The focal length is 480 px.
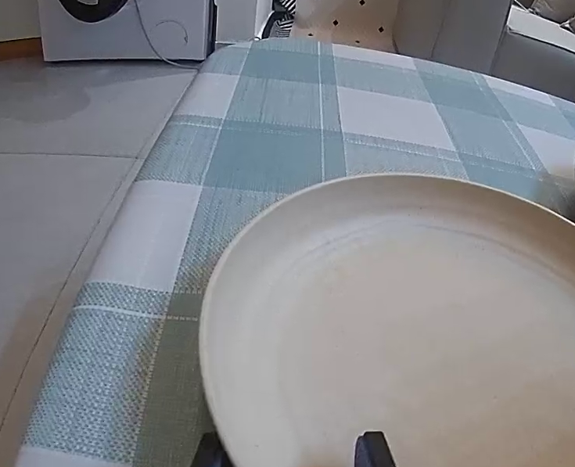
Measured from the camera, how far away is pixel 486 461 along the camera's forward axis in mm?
132

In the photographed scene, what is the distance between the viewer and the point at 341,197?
0.670 feet

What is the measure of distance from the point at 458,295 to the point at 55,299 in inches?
29.26

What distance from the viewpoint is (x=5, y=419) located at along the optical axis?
1.890 ft

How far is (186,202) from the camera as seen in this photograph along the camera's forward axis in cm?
22.4

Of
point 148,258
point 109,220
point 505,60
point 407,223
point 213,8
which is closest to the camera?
point 148,258

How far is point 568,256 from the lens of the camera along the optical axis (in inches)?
7.83

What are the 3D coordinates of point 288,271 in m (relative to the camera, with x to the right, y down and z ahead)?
(0.000, 0.014, 0.181)

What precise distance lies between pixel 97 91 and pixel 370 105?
125.8 cm

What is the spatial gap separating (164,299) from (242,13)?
1.479m

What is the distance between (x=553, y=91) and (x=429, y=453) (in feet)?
4.642

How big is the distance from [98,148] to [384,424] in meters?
1.132

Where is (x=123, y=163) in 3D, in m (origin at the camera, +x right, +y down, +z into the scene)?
(-0.379, -0.174, 1.071)

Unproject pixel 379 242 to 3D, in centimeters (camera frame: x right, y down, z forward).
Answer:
(3.9, 0.4, 20.4)

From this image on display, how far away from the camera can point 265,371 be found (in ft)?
0.481

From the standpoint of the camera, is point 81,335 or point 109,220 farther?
point 109,220

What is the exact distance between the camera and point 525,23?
4.119ft

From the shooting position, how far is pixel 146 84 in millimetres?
1409

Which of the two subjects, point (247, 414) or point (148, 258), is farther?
point (148, 258)

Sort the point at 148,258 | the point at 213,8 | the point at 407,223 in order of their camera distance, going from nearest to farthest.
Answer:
the point at 148,258, the point at 407,223, the point at 213,8

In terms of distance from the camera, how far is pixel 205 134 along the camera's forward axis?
0.900 ft

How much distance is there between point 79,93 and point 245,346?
143.7cm

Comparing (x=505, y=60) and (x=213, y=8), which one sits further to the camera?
(x=213, y=8)
